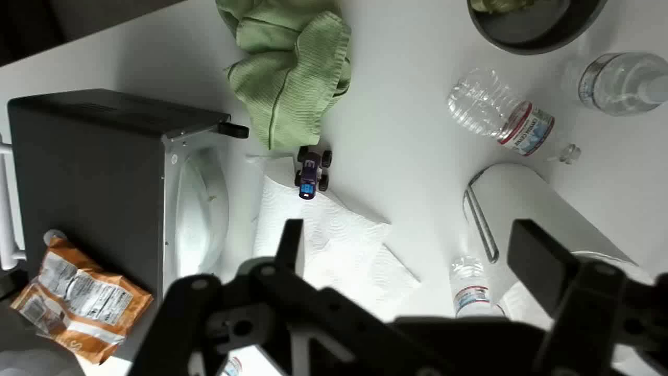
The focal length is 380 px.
Q1. If the gripper drifted off the bottle @ (499, 116) and ended up over the purple toy truck, which way did it drift, right or left?
[a] right
[b] left
A1. [b] left

Q2. Which edge of the image, right or left, should be trimmed inward to remove the bottle @ (499, 116) while keeping the purple toy truck?
[a] left
[b] right
A2. [b] right

